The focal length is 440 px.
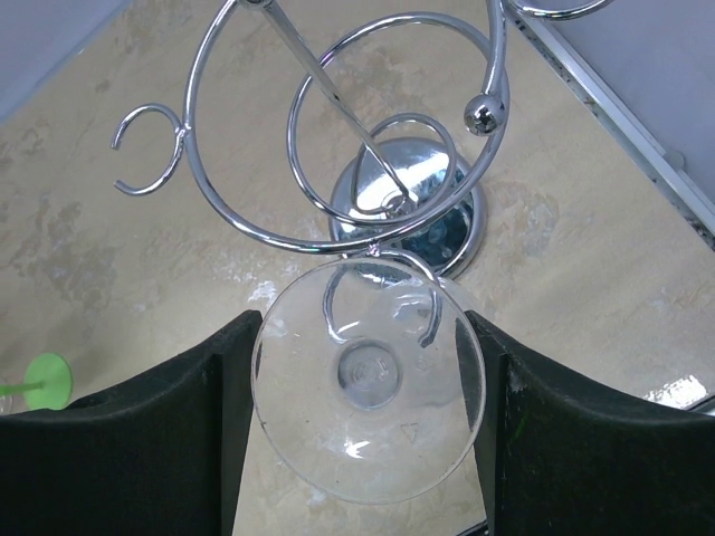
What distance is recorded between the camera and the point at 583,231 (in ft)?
1.217

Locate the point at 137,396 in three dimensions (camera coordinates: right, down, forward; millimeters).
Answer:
(-40, 22, 77)

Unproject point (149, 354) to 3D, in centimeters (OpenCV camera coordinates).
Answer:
(-23.8, 8.9, 48.1)

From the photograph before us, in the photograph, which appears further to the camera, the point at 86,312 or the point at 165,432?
the point at 86,312

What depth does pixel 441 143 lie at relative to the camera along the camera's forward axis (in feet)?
1.298

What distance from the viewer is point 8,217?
566mm

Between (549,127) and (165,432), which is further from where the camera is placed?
(549,127)

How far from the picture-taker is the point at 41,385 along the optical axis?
513 millimetres

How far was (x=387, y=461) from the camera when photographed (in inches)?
4.86

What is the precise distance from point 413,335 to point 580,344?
286 mm

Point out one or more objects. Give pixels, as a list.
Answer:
- clear wine glass [369,380]

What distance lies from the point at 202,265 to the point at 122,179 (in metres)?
0.160

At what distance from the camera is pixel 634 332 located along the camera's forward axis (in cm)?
35.2

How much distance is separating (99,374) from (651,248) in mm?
573

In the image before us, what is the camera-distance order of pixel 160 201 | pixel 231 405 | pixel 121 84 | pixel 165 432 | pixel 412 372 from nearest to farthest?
pixel 165 432, pixel 231 405, pixel 412 372, pixel 160 201, pixel 121 84

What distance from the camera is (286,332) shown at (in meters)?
0.135

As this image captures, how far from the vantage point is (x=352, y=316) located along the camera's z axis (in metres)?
0.136

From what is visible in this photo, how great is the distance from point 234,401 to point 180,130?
0.147 metres
